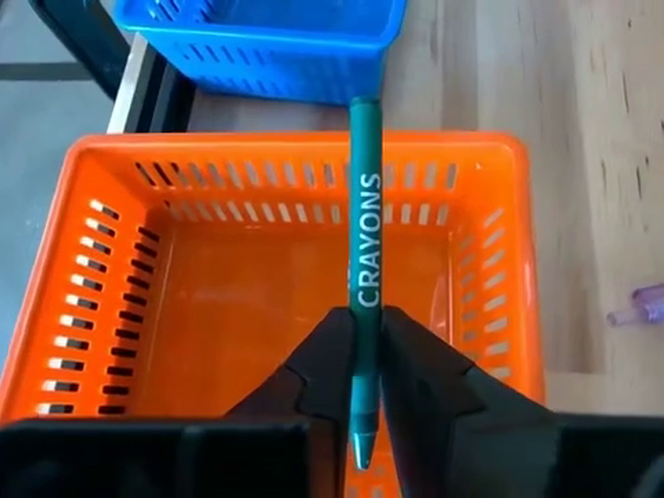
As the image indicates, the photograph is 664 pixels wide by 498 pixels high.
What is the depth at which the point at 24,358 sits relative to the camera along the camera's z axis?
0.436 ft

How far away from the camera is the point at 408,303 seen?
177 mm

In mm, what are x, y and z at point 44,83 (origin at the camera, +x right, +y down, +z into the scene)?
(-904, -521, 1397)

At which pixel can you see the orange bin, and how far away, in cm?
(93,263), 16.0 cm

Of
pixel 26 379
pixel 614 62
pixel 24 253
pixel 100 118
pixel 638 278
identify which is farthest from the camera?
pixel 100 118

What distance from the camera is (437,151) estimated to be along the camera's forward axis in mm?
139

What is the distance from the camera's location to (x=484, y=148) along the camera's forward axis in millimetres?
135

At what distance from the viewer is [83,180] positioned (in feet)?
0.510

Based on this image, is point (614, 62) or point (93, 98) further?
point (93, 98)

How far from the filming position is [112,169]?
0.164 meters

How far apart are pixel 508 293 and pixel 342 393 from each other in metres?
0.079

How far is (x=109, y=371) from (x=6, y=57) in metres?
1.760

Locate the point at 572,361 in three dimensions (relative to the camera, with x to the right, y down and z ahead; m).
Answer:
(0.089, 0.042, 0.165)

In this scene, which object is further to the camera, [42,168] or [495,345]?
[42,168]

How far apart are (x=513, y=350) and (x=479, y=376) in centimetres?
5.7

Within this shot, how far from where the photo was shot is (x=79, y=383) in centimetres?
15.1

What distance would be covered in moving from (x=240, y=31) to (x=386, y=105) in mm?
79

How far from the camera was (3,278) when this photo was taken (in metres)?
1.189
